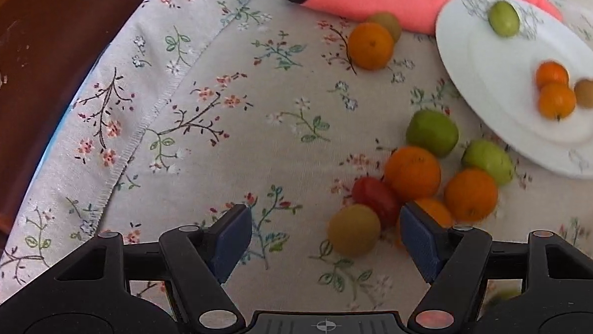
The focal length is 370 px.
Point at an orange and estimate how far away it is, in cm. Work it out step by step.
Location: (369, 44)
Edge pixels: (350, 33), (390, 59)
Apparent size = sqrt((390 - 350)^2 + (59 - 33)^2) = 48 px
Real size ≈ 3.4 cm
Distance from the camera = focal length * real size / apparent size = 370 * 3.4 / 48 = 26.2 cm
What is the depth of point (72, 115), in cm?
17.9
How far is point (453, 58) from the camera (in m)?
0.27
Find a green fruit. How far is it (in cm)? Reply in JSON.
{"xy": [432, 131], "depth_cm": 21.5}
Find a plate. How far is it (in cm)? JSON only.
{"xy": [490, 69], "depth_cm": 28.0}
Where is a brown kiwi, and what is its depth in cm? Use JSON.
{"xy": [589, 94], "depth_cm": 25.8}
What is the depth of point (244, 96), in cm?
24.2
